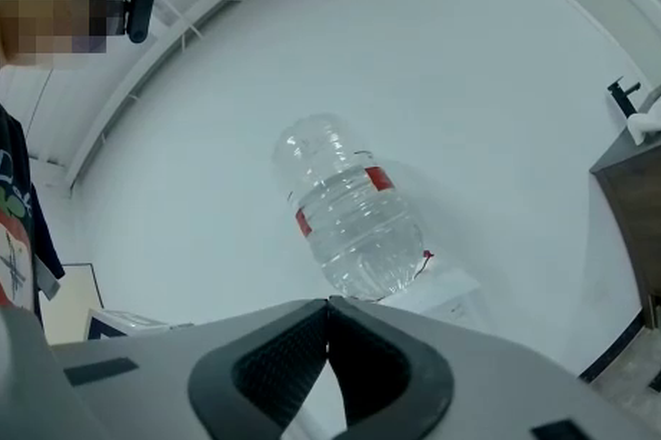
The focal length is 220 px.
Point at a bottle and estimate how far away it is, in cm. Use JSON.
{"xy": [361, 232], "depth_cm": 41.9}
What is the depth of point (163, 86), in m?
1.272
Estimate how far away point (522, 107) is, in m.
0.604
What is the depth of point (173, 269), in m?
0.947
